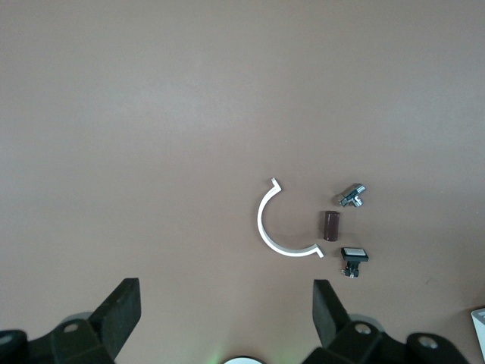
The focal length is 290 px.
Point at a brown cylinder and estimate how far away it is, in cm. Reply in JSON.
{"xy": [332, 216], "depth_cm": 61.7}
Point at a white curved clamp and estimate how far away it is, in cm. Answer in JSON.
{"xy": [312, 249], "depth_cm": 63.3}
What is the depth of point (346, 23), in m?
0.579
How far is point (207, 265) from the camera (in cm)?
68.3
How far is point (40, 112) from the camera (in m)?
0.662
